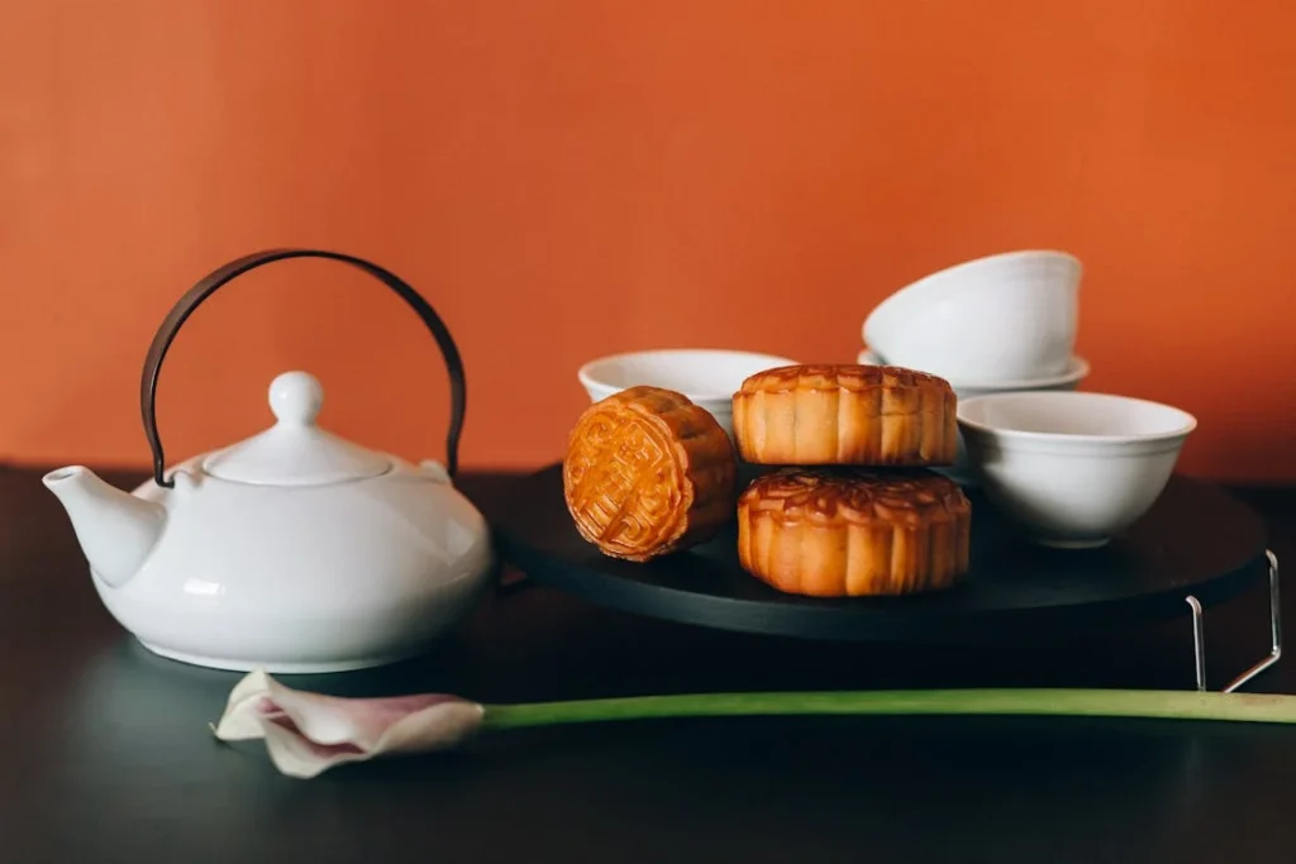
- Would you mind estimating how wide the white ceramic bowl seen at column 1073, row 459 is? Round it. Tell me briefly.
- Somewhere near 8 centimeters.
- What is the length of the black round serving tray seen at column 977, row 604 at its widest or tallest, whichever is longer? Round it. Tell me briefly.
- I'd say 26 centimeters.
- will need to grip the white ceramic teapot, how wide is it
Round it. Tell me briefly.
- Approximately 15 centimeters.
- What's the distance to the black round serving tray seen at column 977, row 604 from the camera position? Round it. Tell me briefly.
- 74 centimeters.
